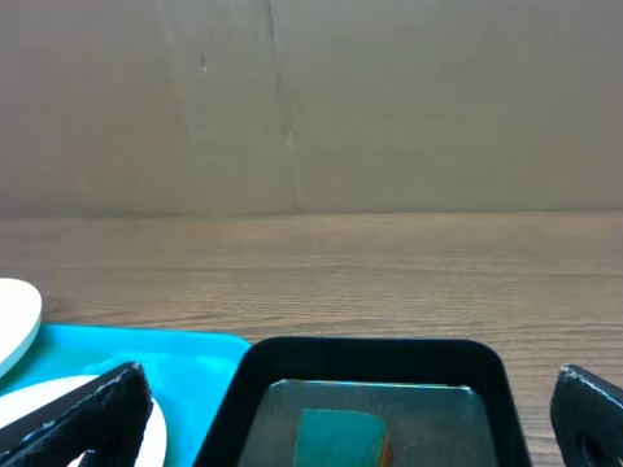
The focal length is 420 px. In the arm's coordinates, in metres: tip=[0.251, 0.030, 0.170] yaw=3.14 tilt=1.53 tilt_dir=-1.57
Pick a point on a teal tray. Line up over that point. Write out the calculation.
Teal tray: at (188, 361)
Going straight down, the gripper lands: below the picture
Error right in the picture ≈ -0.153 m
Error up in the picture ≈ 0.208 m
Picture right, in the arm's axes = (cos(yaw), sin(yaw)) = (cos(3.14), sin(3.14)) = (-1.000, 0.002)
Picture up, in the arm's axes = (-sin(yaw), cos(yaw)) = (-0.002, -1.000)
Move = error right · picture right + error up · picture up = -0.153 · (-1.000, 0.002) + 0.208 · (-0.002, -1.000) = (0.153, -0.208) m
New position = tip + move = (0.251, 0.030) + (0.153, -0.208) = (0.404, -0.178) m
Distance to move = √(0.153² + (-0.208)²) = 0.258 m
Lined up before the move (within 0.02 m)? 0.258 ≥ 0.02, so no
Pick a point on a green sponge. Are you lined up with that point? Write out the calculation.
Green sponge: at (342, 435)
Going straight down, the gripper lands: below the picture
Error right in the picture ≈ -0.014 m
Error up in the picture ≈ 0.103 m
Picture right, in the arm's axes = (cos(yaw), sin(yaw)) = (cos(3.14), sin(3.14)) = (-1.000, 0.002)
Picture up, in the arm's axes = (-sin(yaw), cos(yaw)) = (-0.002, -1.000)
Move = error right · picture right + error up · picture up = -0.014 · (-1.000, 0.002) + 0.103 · (-0.002, -1.000) = (0.014, -0.103) m
New position = tip + move = (0.251, 0.030) + (0.014, -0.103) = (0.265, -0.073) m
Distance to move = √(0.014² + (-0.103)²) = 0.104 m
Lined up (within 0.02 m)? 0.104 ≥ 0.02, so no
